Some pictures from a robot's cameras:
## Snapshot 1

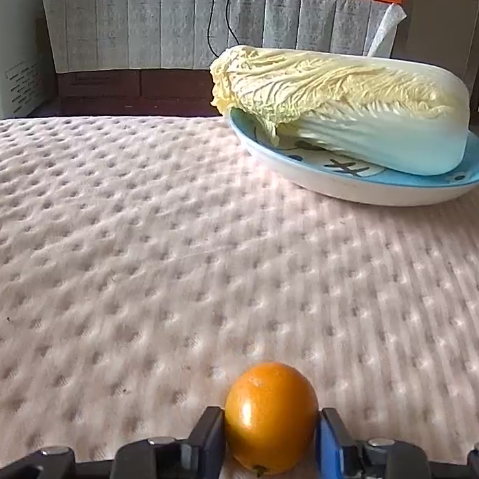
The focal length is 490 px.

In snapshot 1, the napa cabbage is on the right.
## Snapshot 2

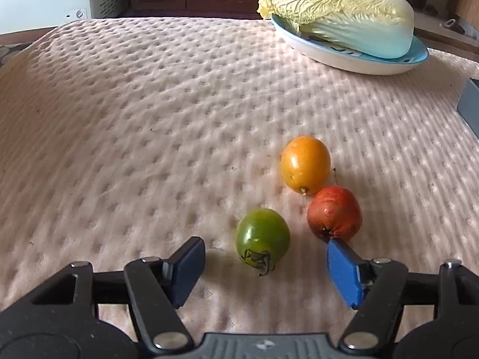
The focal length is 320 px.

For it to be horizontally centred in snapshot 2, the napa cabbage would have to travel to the left.
